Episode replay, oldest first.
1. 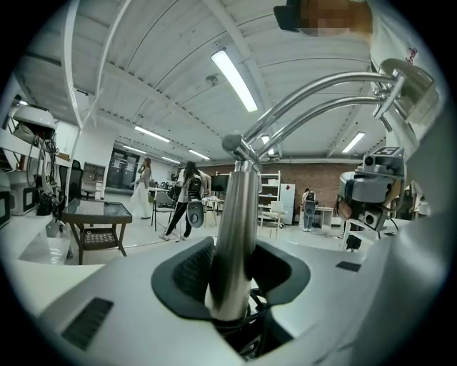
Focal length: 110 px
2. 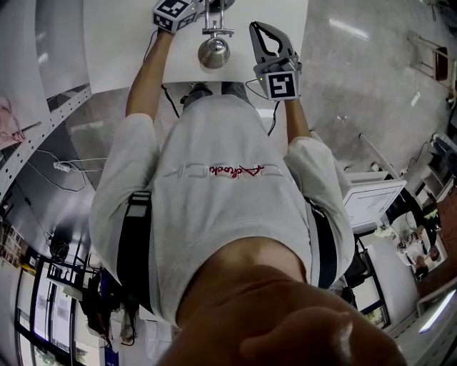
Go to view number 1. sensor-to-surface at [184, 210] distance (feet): 5.5
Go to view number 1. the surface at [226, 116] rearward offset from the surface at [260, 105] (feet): 1.7
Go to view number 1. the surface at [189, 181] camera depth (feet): 5.6
